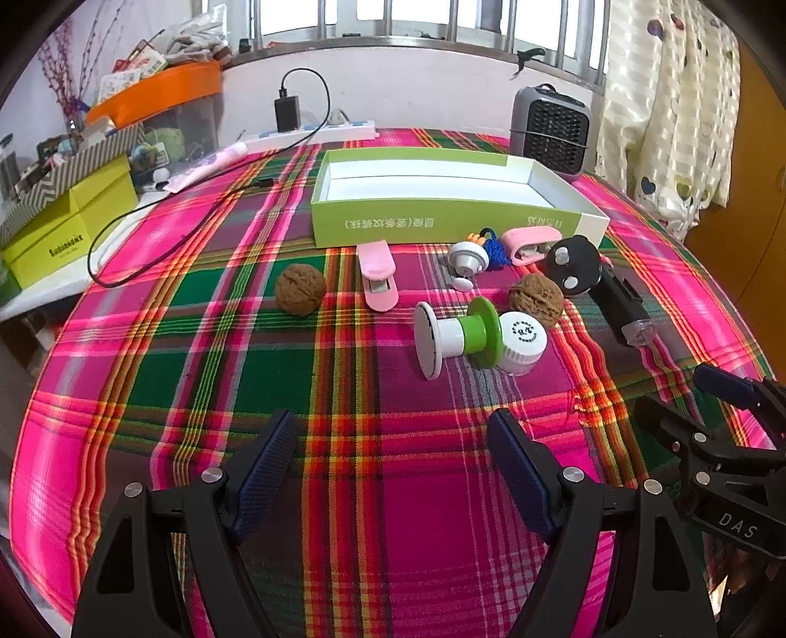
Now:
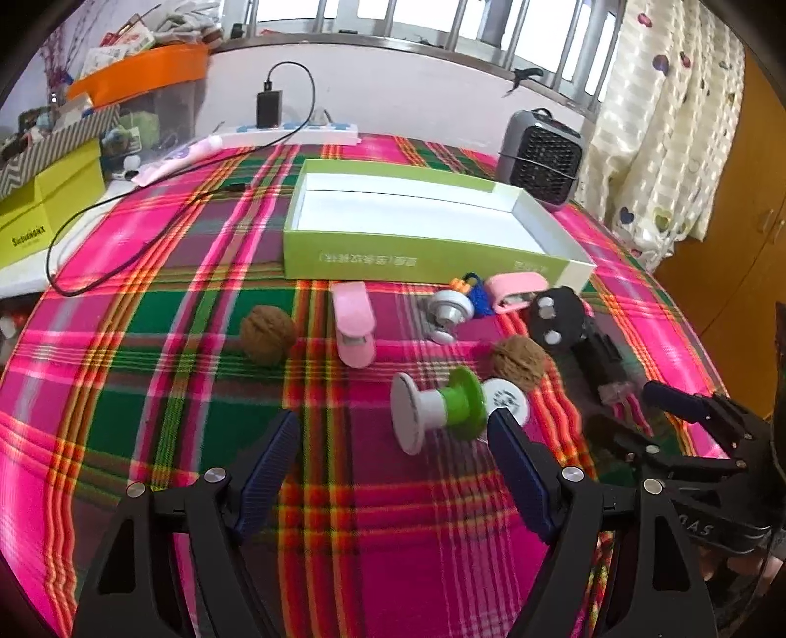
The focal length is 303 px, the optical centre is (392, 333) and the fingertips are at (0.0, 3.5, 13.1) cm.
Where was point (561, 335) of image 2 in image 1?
[579, 279]
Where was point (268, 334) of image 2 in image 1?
[300, 284]
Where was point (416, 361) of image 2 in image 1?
[438, 306]
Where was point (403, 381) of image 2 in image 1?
[423, 310]
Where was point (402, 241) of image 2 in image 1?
[418, 203]
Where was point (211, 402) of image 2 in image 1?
[248, 351]
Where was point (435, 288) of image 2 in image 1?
[453, 244]
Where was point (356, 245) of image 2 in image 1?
[378, 211]
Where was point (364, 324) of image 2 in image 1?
[386, 268]
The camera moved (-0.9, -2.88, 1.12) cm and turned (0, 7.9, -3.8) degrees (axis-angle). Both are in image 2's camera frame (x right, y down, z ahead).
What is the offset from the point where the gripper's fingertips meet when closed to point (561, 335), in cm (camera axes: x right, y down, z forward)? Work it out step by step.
Same point in image 1: (579, 279)
Lens distortion: too large to triangulate
Depth by eye ≈ 17.1 cm
Right of the camera ≈ 10.7 cm
Down from the camera ≈ 0.1 cm
Offset = (right, down, depth) - fingertips = (10.7, 0.1, 17.1) - (0.0, 3.5, 13.1) = (10.7, -3.4, 4.0) cm
Between the fingers? no
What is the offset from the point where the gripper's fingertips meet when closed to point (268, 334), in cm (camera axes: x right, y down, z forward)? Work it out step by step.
Same point in image 1: (300, 284)
Lens distortion: small
Corrected for the turn = (300, 284) rotated by (0, -7.9, 3.8) degrees = (256, 274)
Disparity in y = 274 - 334 = -60 px
Pixels from centre = 274 - 333 = -59 px
Depth = (focal length * move down - pixels from centre * move ahead) / disparity = (303 * (-2.88) - (-59) * 1.12) / (-60) = (-872.64 - (-66.08)) / (-60) = -806.56 / (-60) = 13.4 cm
Right of the camera ≈ -5.8 cm
Down from the camera ≈ 0.0 cm
Offset = (right, down, depth) - fingertips = (-5.8, 0.0, 13.4) - (0.0, 3.5, 13.1) = (-5.8, -3.5, 0.3) cm
Between the fingers? no
